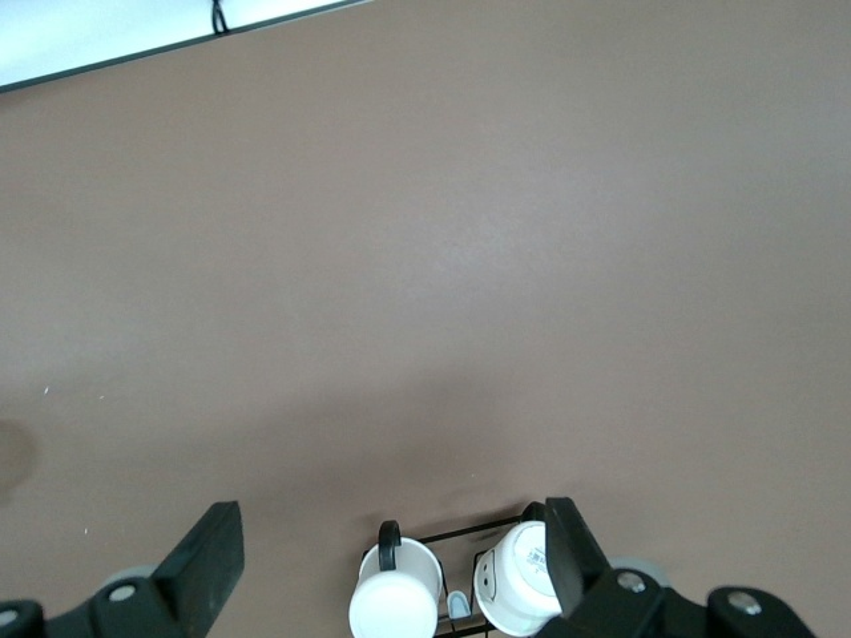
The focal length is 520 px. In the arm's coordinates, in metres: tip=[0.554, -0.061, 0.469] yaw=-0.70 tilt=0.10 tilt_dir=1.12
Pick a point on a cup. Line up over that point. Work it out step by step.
Cup: at (400, 581)
Going straight down, the gripper lands at: (426, 361)
Gap right in the image ≈ -0.025 m
Gap up in the image ≈ -0.206 m
Image right, in the arm's axes = (cos(yaw), sin(yaw)) = (cos(-0.70), sin(-0.70)) = (0.765, -0.644)
Image up, in the arm's axes = (-sin(yaw), cos(yaw)) = (0.644, 0.765)
Move = gap right × image right + gap up × image up = -0.025 × (0.765, -0.644) + (-0.206) × (0.644, 0.765) = (-0.152, -0.141) m
Goal = tip + move = (0.554, -0.061) + (-0.152, -0.141) = (0.402, -0.202) m
Length of the move = √((-0.152)² + (-0.141)²) = 0.207 m
Lined up to begin with (within 0.02 m)? 0.207 ≥ 0.02, so no
